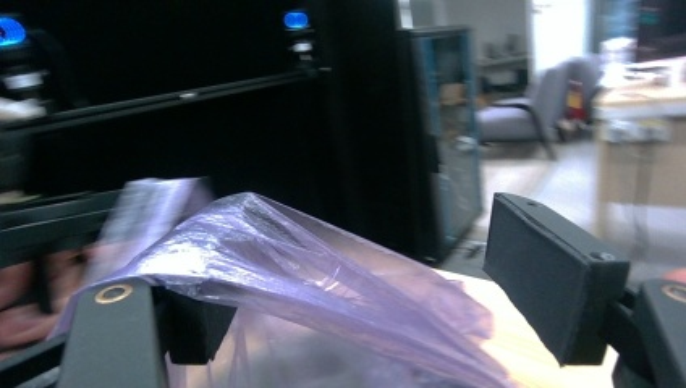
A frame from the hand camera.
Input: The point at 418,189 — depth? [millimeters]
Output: Depth: 1524 mm.
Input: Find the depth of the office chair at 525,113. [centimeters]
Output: Approximately 287.4 cm.
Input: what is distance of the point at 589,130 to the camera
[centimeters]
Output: 315.4 cm from the camera.
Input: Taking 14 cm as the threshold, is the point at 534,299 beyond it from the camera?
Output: No.
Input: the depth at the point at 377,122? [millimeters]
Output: 1472 mm.
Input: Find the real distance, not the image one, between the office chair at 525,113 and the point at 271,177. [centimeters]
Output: Around 239.9 cm, point to point.
